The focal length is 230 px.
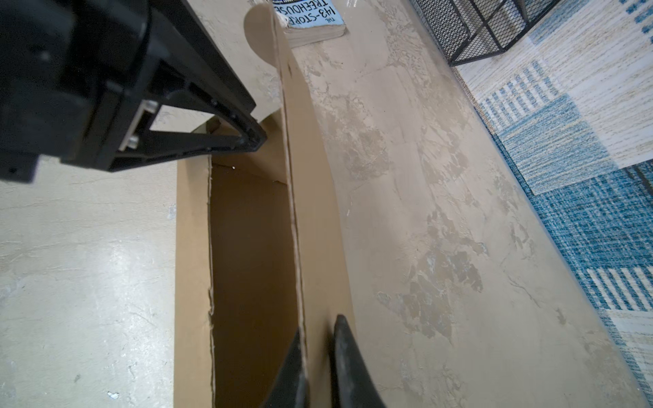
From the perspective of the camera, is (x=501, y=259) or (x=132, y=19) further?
(x=501, y=259)

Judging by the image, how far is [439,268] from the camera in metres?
0.33

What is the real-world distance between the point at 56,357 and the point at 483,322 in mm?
489

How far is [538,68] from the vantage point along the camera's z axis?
14.77 inches

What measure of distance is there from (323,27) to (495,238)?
0.42 metres

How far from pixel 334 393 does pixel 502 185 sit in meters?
0.47

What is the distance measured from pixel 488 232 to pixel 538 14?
0.30m

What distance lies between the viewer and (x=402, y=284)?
31.3cm

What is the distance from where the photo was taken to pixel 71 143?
84 millimetres

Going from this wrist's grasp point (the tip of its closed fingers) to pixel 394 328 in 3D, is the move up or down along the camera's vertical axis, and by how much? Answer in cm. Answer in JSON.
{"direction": "down", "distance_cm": 10.3}

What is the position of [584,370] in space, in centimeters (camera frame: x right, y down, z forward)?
(39.7, 24.1, 34.8)

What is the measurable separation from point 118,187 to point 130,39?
0.26m

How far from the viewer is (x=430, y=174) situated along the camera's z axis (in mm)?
376

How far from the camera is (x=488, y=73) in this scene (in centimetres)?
43.7

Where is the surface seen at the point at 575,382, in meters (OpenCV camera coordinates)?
(0.372, 0.250, 0.338)

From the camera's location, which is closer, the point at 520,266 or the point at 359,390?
the point at 359,390

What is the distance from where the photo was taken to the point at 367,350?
27.9cm

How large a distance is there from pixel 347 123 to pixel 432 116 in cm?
16.9

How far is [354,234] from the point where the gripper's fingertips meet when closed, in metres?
0.23

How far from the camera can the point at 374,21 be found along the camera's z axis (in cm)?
44.5

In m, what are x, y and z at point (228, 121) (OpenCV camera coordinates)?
(-0.050, -0.039, 0.122)

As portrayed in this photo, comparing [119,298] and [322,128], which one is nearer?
[119,298]

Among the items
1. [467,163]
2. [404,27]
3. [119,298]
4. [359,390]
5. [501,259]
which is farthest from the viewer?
[404,27]

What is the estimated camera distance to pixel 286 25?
33.7 centimetres

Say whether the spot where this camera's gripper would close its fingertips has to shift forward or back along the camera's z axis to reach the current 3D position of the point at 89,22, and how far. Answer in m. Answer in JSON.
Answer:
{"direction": "back", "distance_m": 0.027}

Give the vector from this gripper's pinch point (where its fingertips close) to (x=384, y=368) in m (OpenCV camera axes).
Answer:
(0.076, 0.139, 0.184)

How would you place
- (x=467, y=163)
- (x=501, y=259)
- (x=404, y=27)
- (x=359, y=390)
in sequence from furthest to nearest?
(x=404, y=27)
(x=467, y=163)
(x=501, y=259)
(x=359, y=390)
